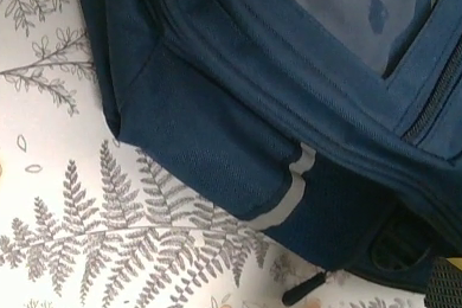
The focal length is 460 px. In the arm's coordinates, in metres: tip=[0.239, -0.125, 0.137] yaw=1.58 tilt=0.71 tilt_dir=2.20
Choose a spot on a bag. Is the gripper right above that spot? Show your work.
Bag: pixel (326, 11)
Where the gripper would land: (33, 181)
Gap right in the picture ≈ 0.096 m
Gap up in the picture ≈ 0.068 m
Picture right, in the arm's axes = (cos(yaw), sin(yaw)) = (cos(1.58), sin(1.58)) = (-0.009, 1.000)
Picture up, in the arm's axes = (-sin(yaw), cos(yaw)) = (-1.000, -0.009)
Move = gap right × picture right + gap up × picture up = 0.096 × (-0.009, 1.000) + 0.068 × (-1.000, -0.009) = (-0.069, 0.095) m
New position = tip + move = (0.239, -0.125) + (-0.069, 0.095) = (0.170, -0.030) m
Distance to move = √((-0.069)² + 0.095²) = 0.117 m
Lined up (within 0.02 m)? 0.117 ≥ 0.02, so no
